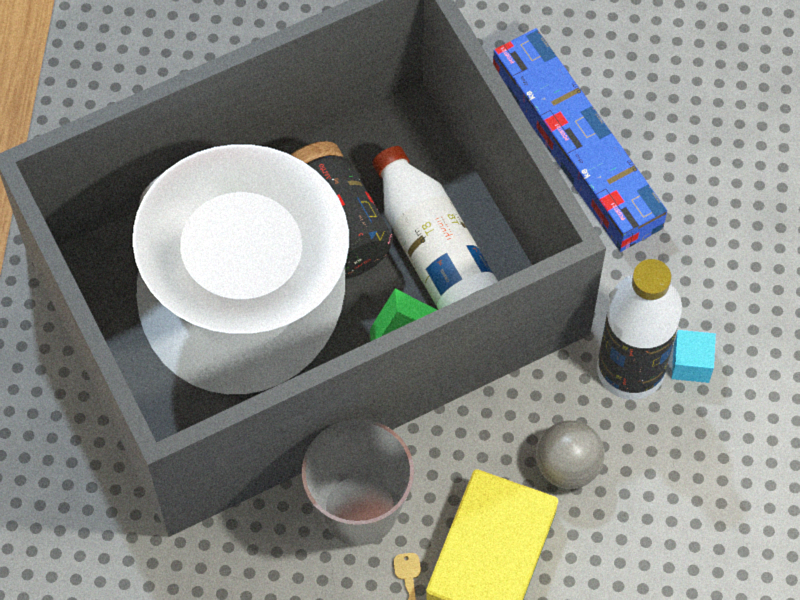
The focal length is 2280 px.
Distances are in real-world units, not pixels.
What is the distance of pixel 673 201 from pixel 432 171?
0.215 meters

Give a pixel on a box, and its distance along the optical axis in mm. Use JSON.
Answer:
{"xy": [579, 140], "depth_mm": 2001}

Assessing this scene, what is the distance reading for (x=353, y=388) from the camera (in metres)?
1.804

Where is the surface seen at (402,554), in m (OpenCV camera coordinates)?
(0.002, 0.210, 1.877)

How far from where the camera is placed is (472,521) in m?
1.860

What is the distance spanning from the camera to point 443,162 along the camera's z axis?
203.1cm

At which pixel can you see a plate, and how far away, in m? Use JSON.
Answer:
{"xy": [241, 239], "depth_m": 1.871}

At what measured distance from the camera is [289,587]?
6.134 feet

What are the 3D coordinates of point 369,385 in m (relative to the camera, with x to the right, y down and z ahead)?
(-0.024, 0.068, 1.815)

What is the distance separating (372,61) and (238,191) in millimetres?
187

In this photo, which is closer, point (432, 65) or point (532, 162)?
point (532, 162)

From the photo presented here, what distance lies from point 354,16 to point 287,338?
10.90 inches

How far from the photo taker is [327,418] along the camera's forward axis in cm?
183.2

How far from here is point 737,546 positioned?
1884 mm

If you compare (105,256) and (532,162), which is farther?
(105,256)

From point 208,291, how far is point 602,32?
48.2cm

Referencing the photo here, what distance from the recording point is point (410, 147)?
203.8cm

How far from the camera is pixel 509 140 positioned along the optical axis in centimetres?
188.3
